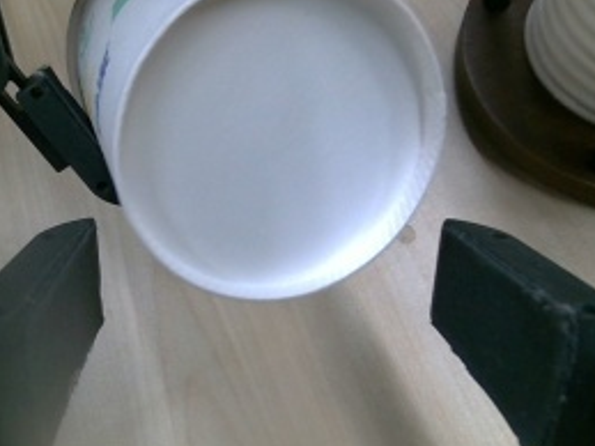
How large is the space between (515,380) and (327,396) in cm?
6.9

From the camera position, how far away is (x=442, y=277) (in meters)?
0.12

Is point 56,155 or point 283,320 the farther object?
point 283,320

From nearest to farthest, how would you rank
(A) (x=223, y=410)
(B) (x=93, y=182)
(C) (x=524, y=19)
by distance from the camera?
1. (B) (x=93, y=182)
2. (A) (x=223, y=410)
3. (C) (x=524, y=19)

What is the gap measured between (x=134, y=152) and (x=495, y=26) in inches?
5.96

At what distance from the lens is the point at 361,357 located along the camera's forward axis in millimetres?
154

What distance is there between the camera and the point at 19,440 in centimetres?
7.4

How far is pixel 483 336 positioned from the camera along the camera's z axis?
10.1cm

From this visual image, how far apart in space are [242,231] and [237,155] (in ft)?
0.04

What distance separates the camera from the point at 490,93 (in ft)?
0.54

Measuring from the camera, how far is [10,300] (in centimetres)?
7.5

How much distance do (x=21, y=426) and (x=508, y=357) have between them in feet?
0.27

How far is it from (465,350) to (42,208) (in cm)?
15.2

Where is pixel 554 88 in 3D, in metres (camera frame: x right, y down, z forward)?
(0.075, -0.040, 0.159)

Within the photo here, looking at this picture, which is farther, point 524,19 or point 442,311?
point 524,19

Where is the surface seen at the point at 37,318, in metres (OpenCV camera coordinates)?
(-0.042, 0.015, 0.075)

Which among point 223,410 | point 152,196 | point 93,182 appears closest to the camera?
point 152,196

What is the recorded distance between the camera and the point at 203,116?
62 mm

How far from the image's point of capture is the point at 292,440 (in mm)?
147

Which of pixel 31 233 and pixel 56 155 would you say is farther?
pixel 31 233

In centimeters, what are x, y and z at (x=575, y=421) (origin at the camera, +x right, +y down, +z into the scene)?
(4.2, 3.1, 8.4)

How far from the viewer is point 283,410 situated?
0.492 ft

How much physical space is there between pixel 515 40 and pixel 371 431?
13.0 centimetres
